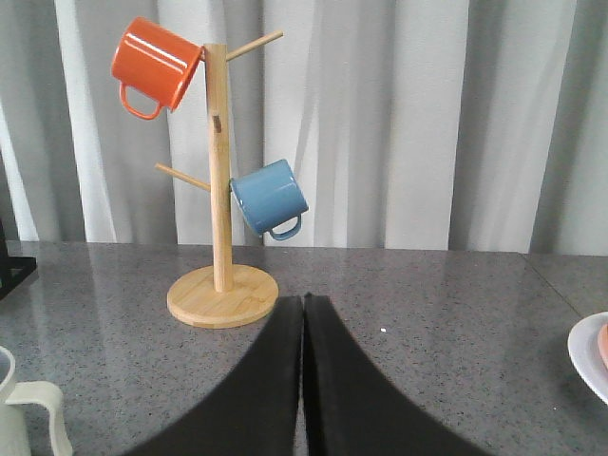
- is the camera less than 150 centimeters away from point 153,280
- yes
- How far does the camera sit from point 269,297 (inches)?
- Roughly 21.7 inches from the viewpoint.
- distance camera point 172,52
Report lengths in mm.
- I'd estimate 437 millimeters.
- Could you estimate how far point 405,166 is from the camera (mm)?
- I'd estimate 661 millimeters.
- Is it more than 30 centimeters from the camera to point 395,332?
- yes
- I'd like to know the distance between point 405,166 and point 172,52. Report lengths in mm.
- Close to 357 millimeters.
